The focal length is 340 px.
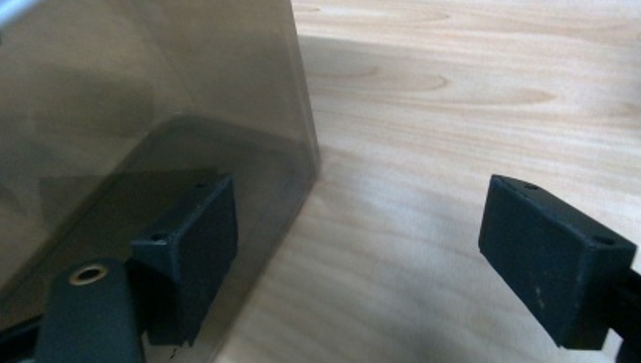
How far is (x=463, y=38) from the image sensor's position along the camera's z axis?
0.680ft

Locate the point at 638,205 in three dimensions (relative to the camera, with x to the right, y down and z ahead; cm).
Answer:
(12.1, 0.9, 12.8)

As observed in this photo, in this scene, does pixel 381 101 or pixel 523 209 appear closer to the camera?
pixel 523 209

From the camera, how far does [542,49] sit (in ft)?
0.613

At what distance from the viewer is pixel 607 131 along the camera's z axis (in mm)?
149

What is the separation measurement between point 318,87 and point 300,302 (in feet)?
0.423

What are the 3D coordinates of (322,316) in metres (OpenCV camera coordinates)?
(0.001, 0.052, 0.132)

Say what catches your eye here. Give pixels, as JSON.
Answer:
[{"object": "box wall", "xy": [147, 92]}]

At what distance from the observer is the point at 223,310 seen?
140mm

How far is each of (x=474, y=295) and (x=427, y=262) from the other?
2.0 centimetres

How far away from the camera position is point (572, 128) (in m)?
0.154

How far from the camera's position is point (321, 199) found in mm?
163

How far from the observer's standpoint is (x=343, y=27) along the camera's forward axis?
242 millimetres

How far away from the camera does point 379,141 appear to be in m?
0.175

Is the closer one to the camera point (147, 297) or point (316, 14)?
point (147, 297)

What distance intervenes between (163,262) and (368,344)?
0.085m

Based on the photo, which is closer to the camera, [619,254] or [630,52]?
[619,254]

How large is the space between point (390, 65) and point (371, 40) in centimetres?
3.1
